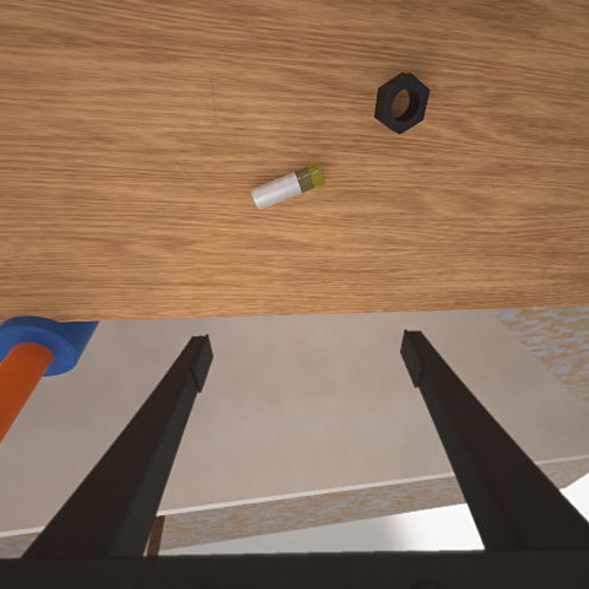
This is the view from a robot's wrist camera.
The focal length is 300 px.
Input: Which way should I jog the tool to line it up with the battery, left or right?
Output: left
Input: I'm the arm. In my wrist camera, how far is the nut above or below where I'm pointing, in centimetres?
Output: up 7.5 cm
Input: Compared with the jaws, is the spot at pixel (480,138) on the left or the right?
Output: right
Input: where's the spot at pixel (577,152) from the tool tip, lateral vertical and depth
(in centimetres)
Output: right 30.1 cm, then up 3.4 cm, then forward 27.2 cm
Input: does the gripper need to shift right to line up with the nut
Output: yes
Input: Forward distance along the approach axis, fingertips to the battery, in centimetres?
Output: 21.0 cm
